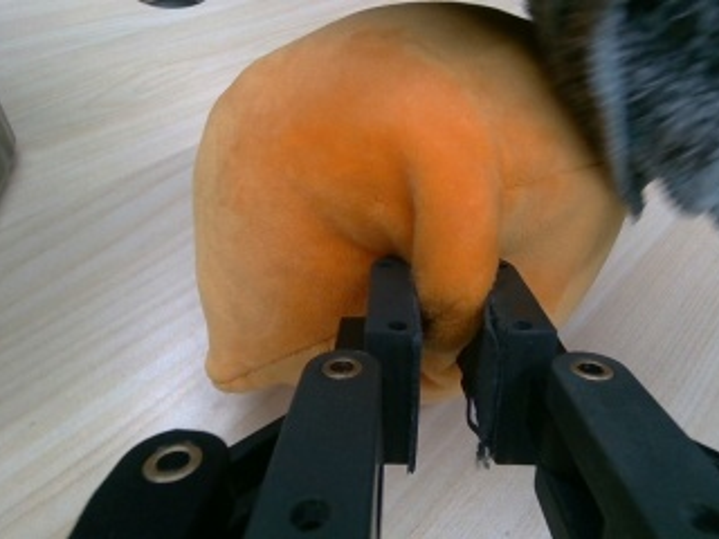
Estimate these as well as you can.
### When you look at this picture and think about how far things are from the camera, which would you say is nearer, the surface at 288,221 or the surface at 304,407?
The surface at 304,407 is closer.

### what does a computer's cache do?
it keeps recently or often used data close by so it can be reached faster.

### How far from the camera would you say the orange plush ball at pixel 371,212 is?
It's roughly 3.7 inches from the lens.

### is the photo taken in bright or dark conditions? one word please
bright

### More than 1 inch between the camera and the surface at 493,223?
yes

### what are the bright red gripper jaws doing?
the gripper jaws are actually black, and they're closing on part of the soft object in front of them.

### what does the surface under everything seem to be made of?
it looks like pale wood or a wood-grain laminate.

